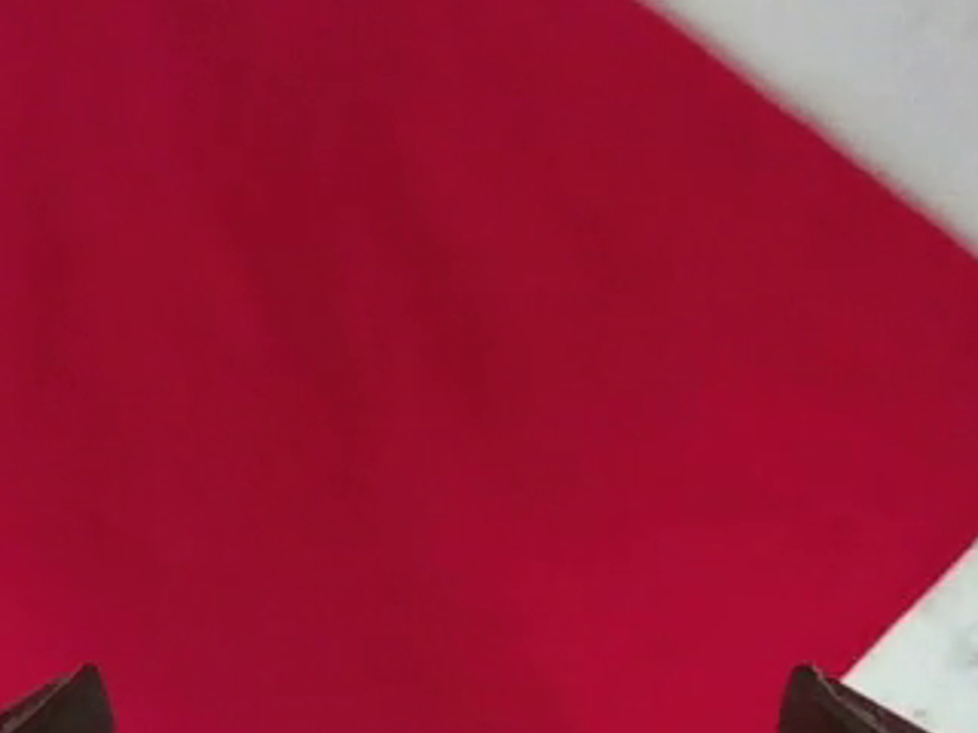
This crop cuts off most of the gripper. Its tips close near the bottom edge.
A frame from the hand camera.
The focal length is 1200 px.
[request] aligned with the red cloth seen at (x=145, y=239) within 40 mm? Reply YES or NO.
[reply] NO
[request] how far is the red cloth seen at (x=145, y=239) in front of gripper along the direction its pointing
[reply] ~152 mm
